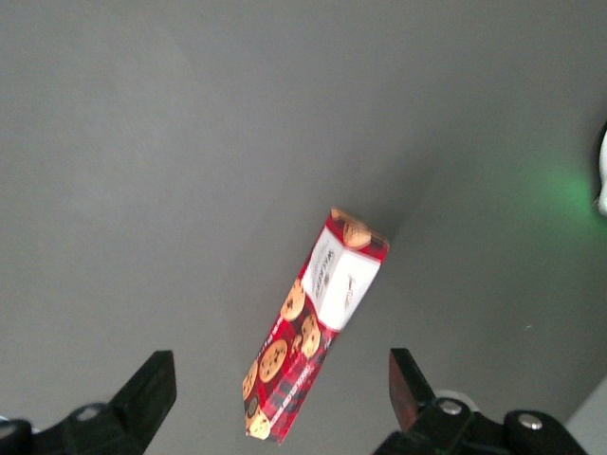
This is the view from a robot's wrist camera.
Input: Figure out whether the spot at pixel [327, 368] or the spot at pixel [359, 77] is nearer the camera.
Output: The spot at pixel [359, 77].
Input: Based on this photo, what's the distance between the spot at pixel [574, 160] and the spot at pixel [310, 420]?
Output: 46.0cm.
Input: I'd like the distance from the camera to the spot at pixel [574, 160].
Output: 43.8cm.
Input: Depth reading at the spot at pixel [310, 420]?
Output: 47.8cm.
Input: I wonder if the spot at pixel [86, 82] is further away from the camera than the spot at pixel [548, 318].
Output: Nope.
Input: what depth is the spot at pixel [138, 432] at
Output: 11.7cm.
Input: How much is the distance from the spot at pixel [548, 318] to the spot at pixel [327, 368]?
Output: 30.5cm.
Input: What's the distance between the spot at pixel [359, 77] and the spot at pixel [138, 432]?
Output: 36.5cm.
